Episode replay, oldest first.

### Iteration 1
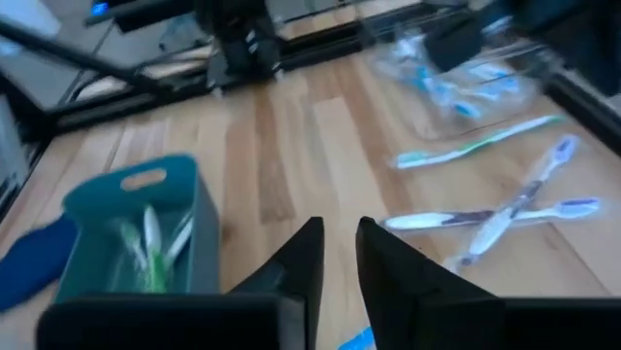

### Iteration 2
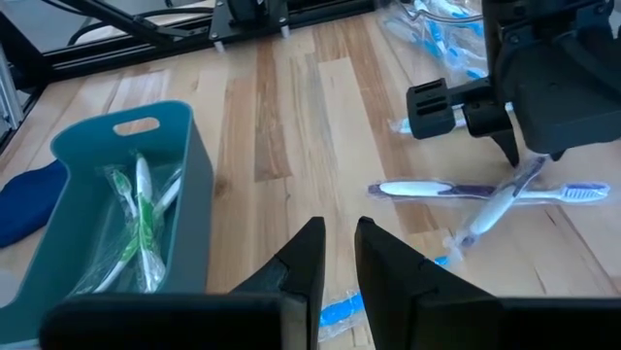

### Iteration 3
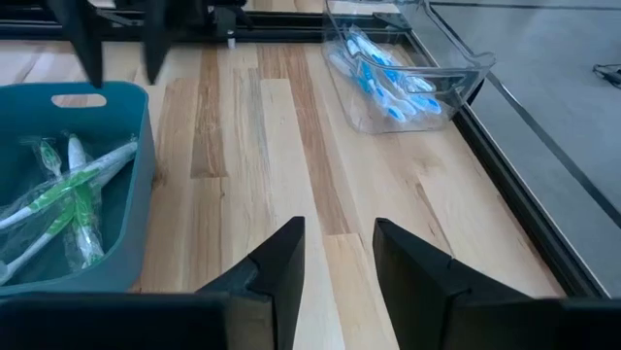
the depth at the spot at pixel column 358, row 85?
Approx. 0.476 m.
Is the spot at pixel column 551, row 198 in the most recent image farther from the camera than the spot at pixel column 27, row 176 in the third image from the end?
Yes.
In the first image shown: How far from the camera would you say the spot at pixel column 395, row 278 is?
Approx. 0.068 m.
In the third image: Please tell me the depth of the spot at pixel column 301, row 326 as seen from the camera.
Approx. 0.263 m.
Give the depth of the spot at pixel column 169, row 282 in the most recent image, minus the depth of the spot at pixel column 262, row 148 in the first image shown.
-0.141 m.
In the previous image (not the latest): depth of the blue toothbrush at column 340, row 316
Approx. 0.235 m.
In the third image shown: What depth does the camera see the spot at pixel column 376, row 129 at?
Approx. 0.422 m.
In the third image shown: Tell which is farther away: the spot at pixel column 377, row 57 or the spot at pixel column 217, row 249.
The spot at pixel column 377, row 57.
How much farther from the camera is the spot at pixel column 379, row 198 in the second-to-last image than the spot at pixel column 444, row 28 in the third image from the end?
0.086 m.
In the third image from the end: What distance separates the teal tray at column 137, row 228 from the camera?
Approx. 0.346 m.
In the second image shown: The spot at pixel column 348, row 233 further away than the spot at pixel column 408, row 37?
No.
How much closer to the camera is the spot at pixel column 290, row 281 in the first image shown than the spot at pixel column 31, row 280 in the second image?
0.183 m.
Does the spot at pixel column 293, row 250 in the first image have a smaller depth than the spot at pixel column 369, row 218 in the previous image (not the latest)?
Yes.
